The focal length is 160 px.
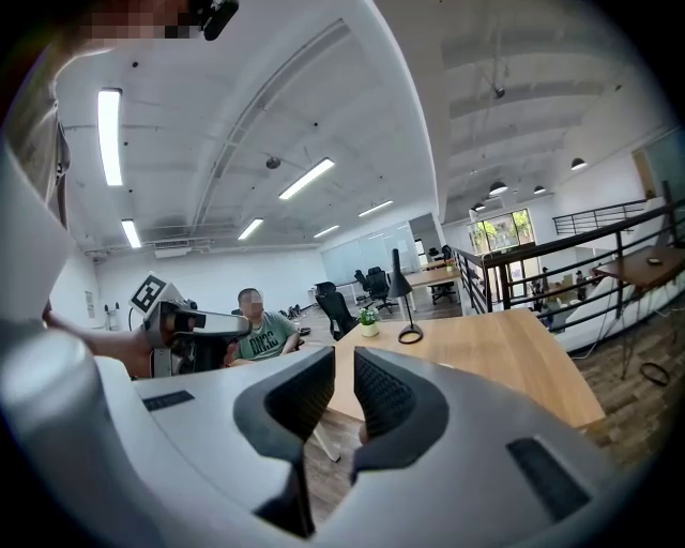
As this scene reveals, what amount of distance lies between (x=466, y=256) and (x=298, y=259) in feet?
19.858

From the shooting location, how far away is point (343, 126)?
2.299 m

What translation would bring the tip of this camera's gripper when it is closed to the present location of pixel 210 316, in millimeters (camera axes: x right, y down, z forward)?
(-181, 13, 78)

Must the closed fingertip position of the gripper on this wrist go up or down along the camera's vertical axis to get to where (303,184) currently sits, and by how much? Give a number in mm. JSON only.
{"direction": "up", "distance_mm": 1518}

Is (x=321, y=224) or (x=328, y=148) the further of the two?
(x=321, y=224)

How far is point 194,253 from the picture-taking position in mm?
3750

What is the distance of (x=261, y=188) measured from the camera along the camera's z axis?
11.171 ft

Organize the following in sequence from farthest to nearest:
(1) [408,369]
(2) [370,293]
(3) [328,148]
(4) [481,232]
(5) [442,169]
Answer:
(4) [481,232] > (2) [370,293] > (3) [328,148] > (5) [442,169] > (1) [408,369]

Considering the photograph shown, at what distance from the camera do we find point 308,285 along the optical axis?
677.1cm

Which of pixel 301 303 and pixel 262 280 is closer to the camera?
pixel 262 280

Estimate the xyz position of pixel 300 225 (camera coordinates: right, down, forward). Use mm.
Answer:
(-1826, -1869, 6500)

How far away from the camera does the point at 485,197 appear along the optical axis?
14.952ft

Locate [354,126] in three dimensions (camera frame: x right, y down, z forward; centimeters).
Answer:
(19.9, -258.0, 233.8)

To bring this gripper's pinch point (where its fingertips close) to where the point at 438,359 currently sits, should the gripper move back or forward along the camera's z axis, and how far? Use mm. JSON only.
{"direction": "forward", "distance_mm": 485}

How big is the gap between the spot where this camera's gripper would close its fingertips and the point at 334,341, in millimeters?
3030

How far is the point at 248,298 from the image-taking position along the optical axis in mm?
1204

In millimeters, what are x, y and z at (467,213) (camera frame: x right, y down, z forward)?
(4688, -2141, 5064)

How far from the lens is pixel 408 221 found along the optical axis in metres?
5.408

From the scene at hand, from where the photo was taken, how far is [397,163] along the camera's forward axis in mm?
3727

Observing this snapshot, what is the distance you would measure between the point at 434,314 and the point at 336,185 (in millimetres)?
4078

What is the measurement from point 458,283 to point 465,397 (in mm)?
2440

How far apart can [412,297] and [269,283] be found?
4.782 metres

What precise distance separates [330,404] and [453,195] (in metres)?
7.230

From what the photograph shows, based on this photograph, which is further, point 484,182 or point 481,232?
point 481,232

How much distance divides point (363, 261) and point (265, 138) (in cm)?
499.2

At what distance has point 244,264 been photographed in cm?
503.5

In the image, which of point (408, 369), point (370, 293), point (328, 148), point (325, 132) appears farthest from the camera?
point (370, 293)
